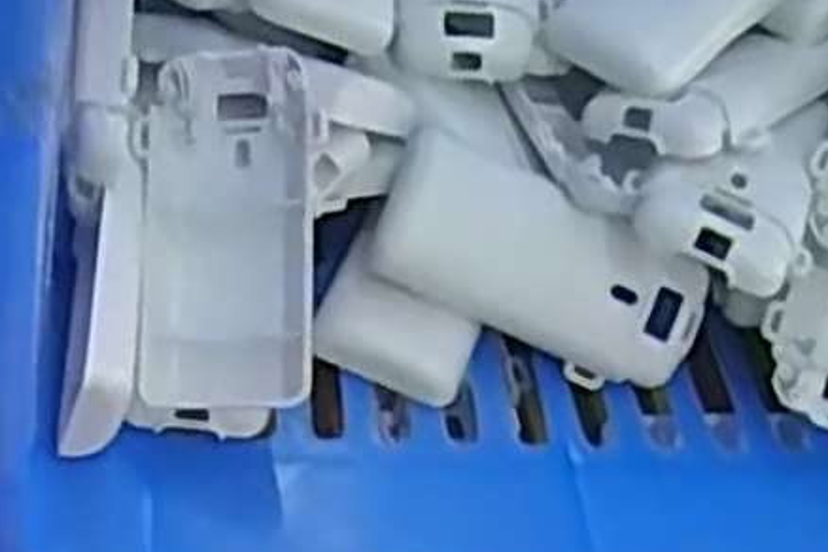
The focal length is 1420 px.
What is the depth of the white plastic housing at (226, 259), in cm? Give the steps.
Opposite edges: (217, 51), (210, 427)
Physical size ~ 9.9 cm
Size in pixels = sqrt((217 - 210)**2 + (427 - 51)**2) = 376 px
Depth = focal length * physical size / size in pixels = 1420 * 9.9 / 376 = 37.4 cm
